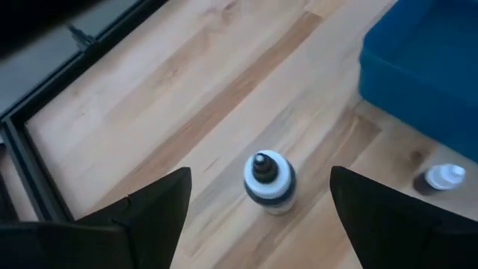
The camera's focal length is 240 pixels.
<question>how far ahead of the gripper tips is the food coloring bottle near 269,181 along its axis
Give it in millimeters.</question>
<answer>26 millimeters.</answer>
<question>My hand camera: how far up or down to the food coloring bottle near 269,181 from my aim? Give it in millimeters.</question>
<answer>Down by 17 millimeters.</answer>
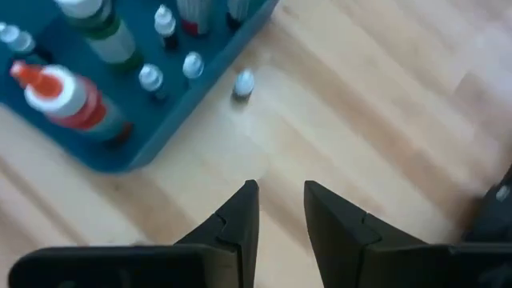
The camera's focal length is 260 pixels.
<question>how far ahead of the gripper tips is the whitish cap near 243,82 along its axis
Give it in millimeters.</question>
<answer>145 millimeters.</answer>
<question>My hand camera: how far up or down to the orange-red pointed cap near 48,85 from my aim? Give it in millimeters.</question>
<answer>Up by 37 millimeters.</answer>
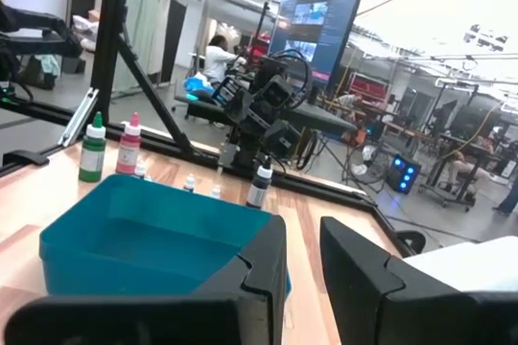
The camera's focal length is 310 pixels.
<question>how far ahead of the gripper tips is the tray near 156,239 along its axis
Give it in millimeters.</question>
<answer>287 millimeters.</answer>
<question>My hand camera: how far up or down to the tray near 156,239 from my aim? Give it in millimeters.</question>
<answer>Down by 187 millimeters.</answer>
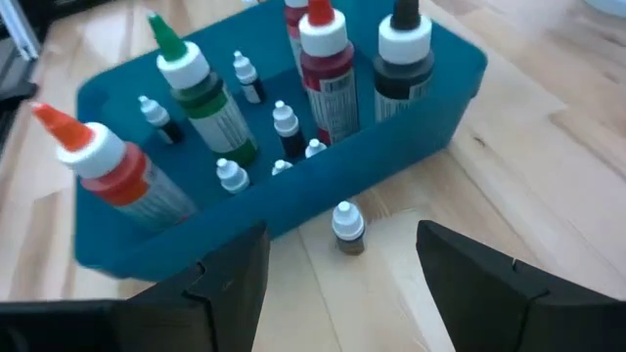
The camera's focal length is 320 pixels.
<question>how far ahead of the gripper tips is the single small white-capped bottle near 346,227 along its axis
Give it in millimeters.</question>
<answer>57 millimeters.</answer>
